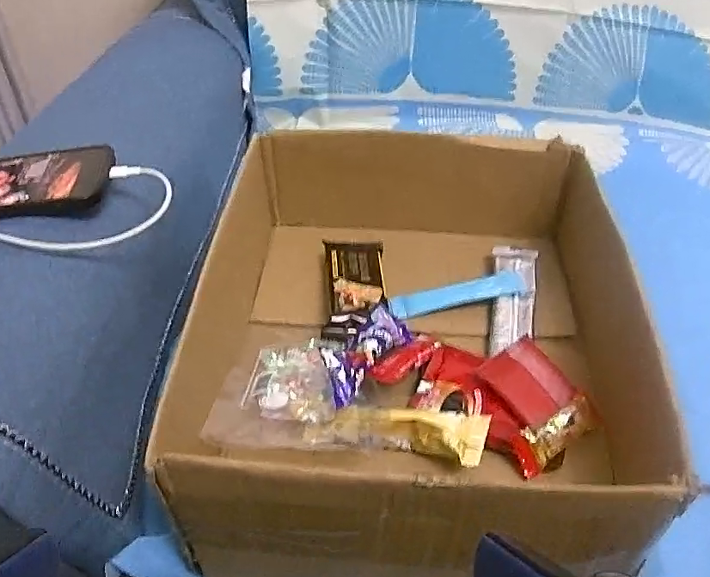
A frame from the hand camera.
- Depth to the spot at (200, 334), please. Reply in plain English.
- Approximately 38.4 centimetres.
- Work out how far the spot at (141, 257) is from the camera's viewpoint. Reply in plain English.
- Maybe 43.9 centimetres.
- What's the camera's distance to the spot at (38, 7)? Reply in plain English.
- It's 94.7 centimetres away.
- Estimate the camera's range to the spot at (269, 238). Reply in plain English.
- Close to 58.3 centimetres.
